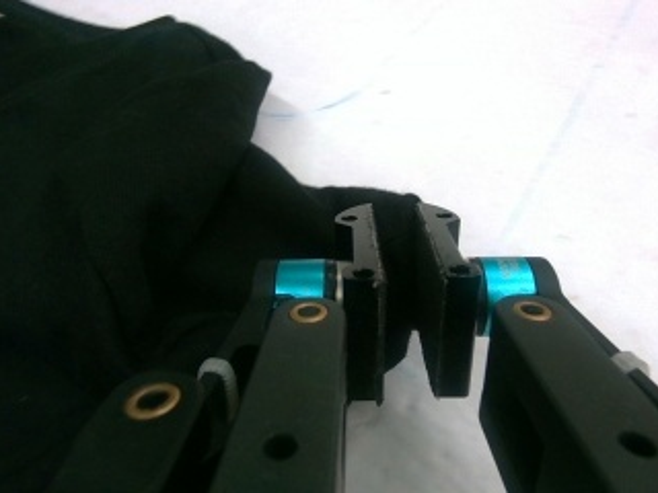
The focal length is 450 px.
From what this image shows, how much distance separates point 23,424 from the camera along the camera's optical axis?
0.096 meters

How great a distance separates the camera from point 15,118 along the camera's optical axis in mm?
146

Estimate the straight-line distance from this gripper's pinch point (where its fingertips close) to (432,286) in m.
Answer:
0.028

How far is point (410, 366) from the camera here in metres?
0.100

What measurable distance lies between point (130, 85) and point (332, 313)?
0.419 feet

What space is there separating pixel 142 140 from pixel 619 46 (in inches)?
7.32

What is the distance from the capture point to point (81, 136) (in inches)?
5.25

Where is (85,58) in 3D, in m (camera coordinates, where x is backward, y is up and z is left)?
(-0.171, 0.071, 0.091)

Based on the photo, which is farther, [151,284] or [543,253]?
[543,253]

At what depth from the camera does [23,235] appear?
0.349 ft

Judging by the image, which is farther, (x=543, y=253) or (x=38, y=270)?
(x=543, y=253)

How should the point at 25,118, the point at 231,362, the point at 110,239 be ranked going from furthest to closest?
the point at 25,118, the point at 110,239, the point at 231,362

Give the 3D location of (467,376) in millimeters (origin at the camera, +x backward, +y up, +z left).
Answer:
(-83, -25, -26)

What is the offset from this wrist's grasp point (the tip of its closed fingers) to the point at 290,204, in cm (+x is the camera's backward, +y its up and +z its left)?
(-1.1, 1.8, 2.4)

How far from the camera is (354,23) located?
19.0cm

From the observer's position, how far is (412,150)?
0.152 metres

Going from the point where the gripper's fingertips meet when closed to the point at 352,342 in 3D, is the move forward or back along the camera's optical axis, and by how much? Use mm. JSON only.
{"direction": "back", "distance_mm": 30}

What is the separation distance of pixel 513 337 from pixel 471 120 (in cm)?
11.5

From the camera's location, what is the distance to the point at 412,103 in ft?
0.539

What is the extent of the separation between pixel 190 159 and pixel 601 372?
0.334ft

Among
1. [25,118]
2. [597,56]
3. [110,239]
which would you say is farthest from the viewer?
[597,56]

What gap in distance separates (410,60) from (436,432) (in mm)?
138

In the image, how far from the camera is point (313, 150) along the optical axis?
15.4 centimetres

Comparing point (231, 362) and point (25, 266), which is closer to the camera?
point (231, 362)

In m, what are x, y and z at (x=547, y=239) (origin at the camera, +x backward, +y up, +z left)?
(-0.132, 0.002, -0.066)

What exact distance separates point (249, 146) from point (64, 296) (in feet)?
0.217

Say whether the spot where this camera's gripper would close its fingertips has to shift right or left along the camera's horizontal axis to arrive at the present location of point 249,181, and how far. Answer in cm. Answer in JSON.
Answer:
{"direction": "left", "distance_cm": 3.6}
